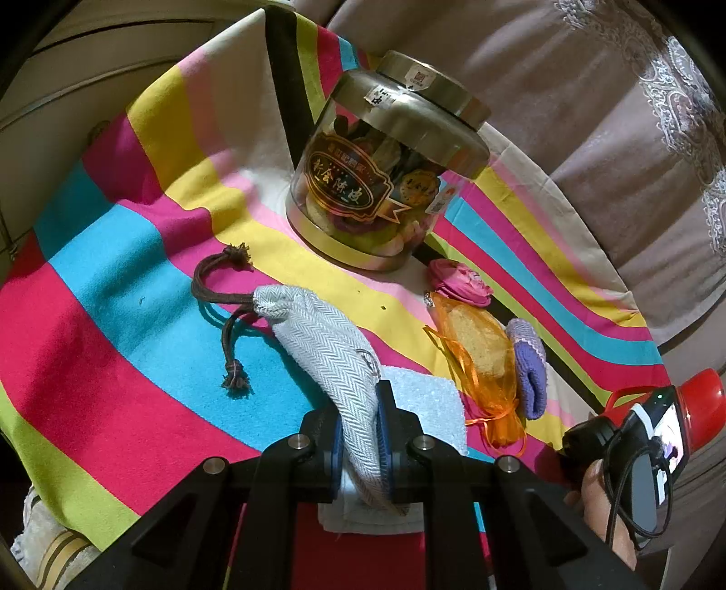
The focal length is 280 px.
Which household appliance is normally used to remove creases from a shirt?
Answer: An iron
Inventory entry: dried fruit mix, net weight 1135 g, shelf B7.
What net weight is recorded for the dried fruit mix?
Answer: 1135 g
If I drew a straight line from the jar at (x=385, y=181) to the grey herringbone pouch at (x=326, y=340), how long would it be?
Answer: It comes to 11.2 centimetres.
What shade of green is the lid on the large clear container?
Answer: The lid isn't green; it is a metallic silvery colour.
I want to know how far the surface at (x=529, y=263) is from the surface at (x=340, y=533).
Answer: Best guess: 51.9 centimetres.
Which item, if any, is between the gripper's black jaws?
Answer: A grey drawstring pouch with a herringbone weave is between the jaws.
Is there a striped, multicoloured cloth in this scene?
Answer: Yes, there is.
